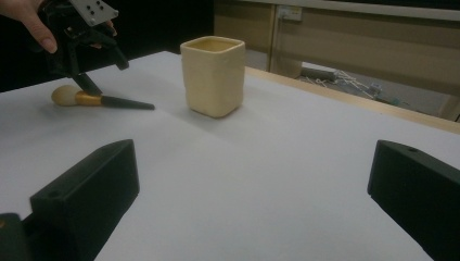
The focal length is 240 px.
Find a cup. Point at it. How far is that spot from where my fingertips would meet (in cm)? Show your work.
Where the fingertips would meet: at (248, 149), depth ≈ 11.2 cm
Cup: at (214, 74), depth ≈ 33.7 cm
Ahead = object depth − fingertip depth = 33.7 − 11.2 = 22.5 cm
Right of the fingertips ≈ -3.0 cm
Down from the fingertips ≈ -9.0 cm
Distance = √(ahead² + right² + down²) = √(22.5² + (-3.0)² + (-9.0)²) = 24.4 cm
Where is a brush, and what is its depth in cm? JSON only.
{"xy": [99, 98], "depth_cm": 40.6}
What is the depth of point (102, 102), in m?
0.407
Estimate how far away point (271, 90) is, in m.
0.479
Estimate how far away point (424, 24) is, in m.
1.187
